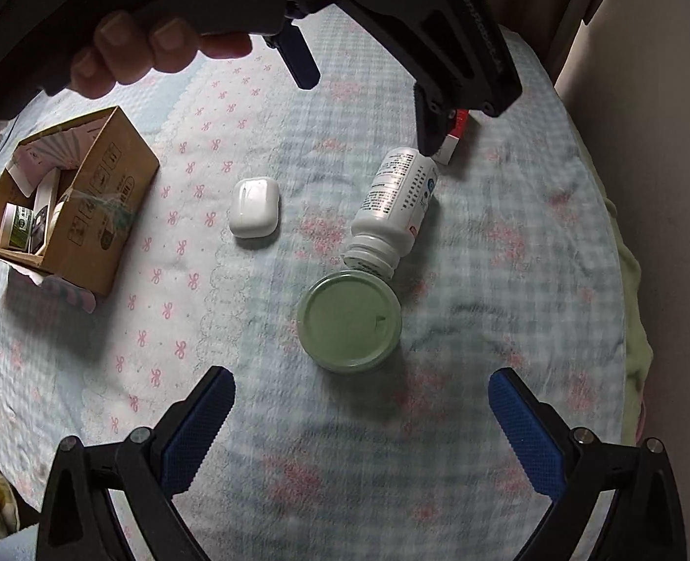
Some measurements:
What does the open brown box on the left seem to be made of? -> It seems to be made of cardboard.
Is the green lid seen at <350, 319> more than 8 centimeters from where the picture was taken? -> Yes.
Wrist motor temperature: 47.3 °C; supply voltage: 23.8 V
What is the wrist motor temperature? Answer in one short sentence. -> The wrist motor temperature is 47.3 °C.
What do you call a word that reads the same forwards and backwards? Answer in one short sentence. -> It is called a palindrome.
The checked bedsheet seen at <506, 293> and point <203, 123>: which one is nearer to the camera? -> checked bedsheet seen at <506, 293>
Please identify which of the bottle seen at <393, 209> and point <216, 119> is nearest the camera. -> bottle seen at <393, 209>
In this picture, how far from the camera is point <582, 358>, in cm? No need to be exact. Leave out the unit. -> 21
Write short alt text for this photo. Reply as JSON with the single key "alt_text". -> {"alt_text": "A white bottle, a round green-lidded container, a small white case and an open cardboard box on a checked floral cloth, seen between gripper jaws."}
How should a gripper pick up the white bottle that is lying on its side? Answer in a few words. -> Gently, across its sides
